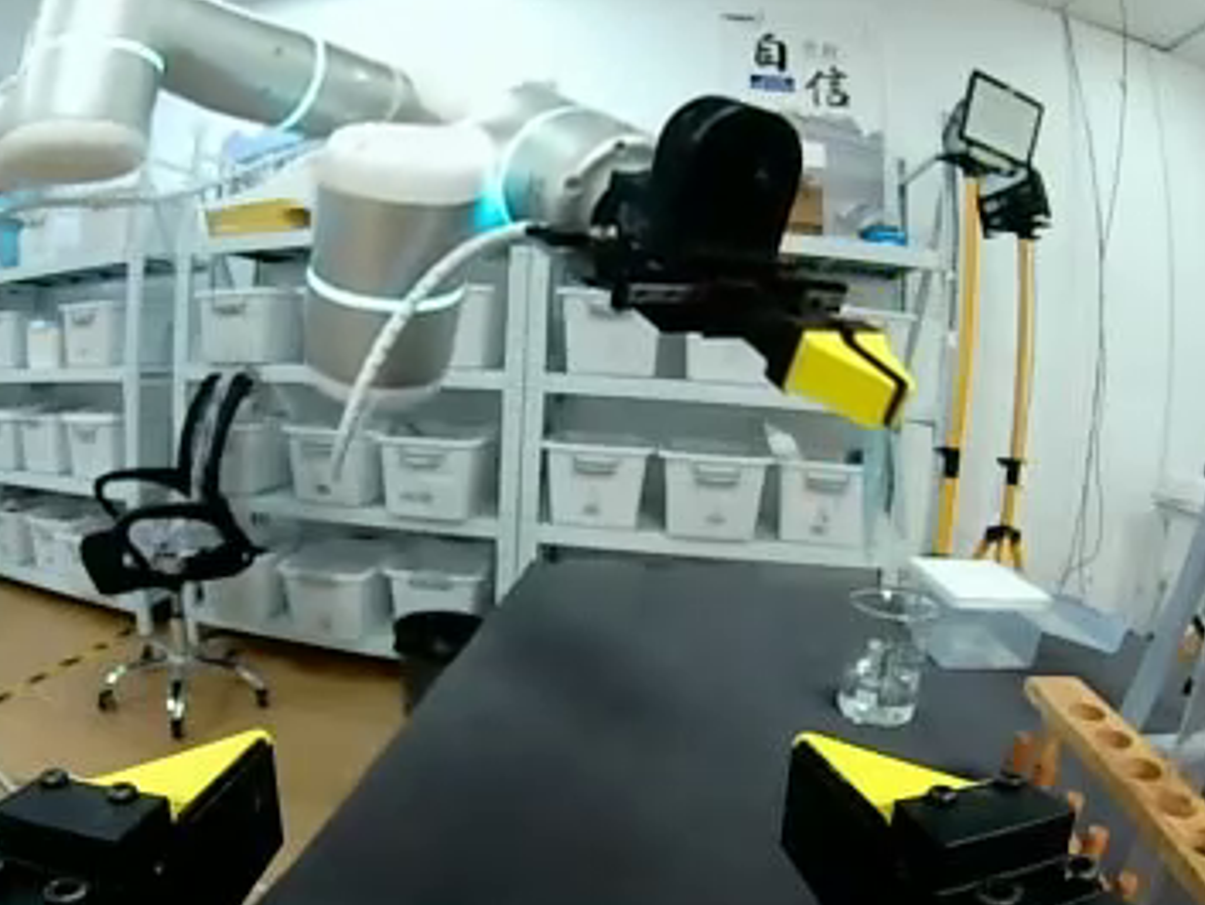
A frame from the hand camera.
Input: For the white box at x=595, y=476, is its width over 0.1 m?
Output: Yes
Input: What distance is the white box at x=595, y=476 from the camera at? In metres, please.
Output: 1.95 m
